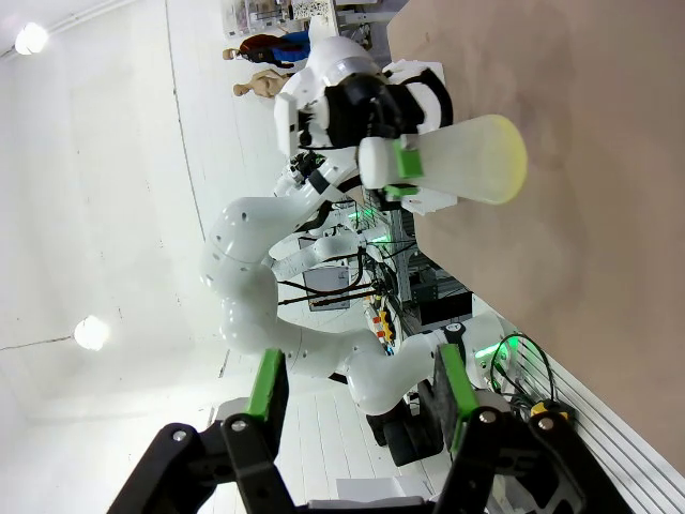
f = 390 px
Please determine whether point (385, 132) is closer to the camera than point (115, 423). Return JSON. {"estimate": true}
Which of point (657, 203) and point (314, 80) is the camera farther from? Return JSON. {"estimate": "point (314, 80)"}
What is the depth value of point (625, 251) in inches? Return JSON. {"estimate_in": 12.4}
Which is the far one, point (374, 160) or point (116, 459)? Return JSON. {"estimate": "point (116, 459)"}
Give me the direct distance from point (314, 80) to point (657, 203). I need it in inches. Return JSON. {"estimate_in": 17.5}
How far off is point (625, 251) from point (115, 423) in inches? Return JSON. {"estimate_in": 170.6}
